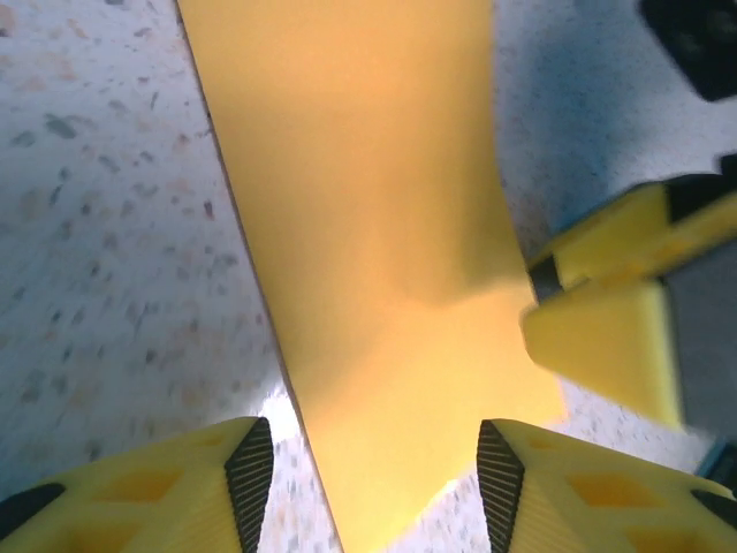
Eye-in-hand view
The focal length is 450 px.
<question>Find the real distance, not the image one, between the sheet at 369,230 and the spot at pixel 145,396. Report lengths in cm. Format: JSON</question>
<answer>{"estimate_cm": 6.7}</answer>
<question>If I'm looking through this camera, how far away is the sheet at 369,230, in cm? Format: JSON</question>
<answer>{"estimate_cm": 12.3}</answer>
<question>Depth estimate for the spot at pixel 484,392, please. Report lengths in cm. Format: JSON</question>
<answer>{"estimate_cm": 15.9}</answer>
